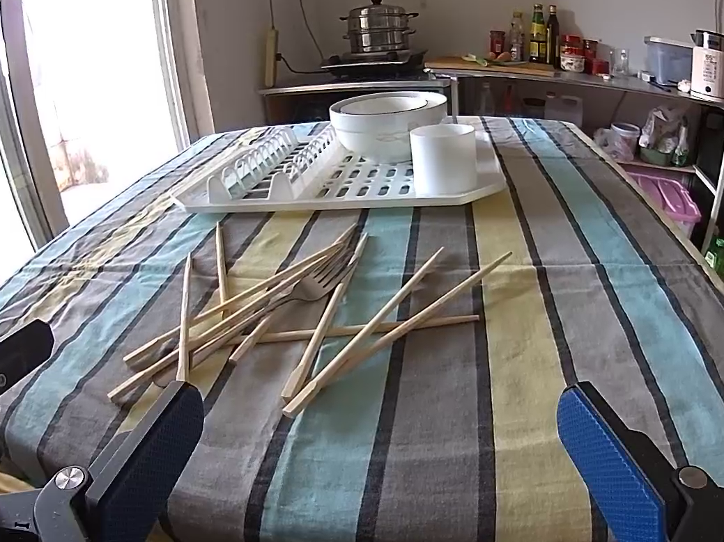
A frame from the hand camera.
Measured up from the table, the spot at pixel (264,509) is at 0.0 cm.
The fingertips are 8.0 cm off the table.
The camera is 17.9 cm above the table.
